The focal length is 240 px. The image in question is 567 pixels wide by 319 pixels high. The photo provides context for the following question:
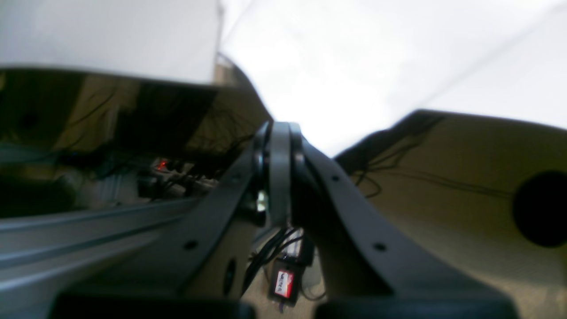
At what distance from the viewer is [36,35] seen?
21.5 cm

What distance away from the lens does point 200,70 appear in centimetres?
18.4

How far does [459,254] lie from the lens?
25.27 inches

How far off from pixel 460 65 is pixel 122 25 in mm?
259

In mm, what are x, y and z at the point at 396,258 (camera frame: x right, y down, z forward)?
(25, 22, 54)

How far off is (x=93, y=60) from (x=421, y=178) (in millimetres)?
727

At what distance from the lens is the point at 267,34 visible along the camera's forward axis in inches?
6.86

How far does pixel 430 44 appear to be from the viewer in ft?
0.534

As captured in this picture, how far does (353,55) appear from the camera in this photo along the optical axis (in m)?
0.171

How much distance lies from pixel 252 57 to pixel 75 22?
170 mm

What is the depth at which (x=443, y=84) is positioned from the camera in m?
0.162

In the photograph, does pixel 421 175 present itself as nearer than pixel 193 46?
No

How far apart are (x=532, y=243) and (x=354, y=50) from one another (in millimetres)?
792

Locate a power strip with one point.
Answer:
(177,177)

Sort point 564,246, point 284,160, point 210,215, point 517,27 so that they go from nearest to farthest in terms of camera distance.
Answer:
point 210,215 → point 284,160 → point 517,27 → point 564,246

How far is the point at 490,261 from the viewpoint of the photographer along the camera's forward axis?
62.7 cm

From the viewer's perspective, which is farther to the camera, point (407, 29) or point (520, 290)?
point (520, 290)

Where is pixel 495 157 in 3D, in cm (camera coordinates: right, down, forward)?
(56.5, -0.6, 64.4)
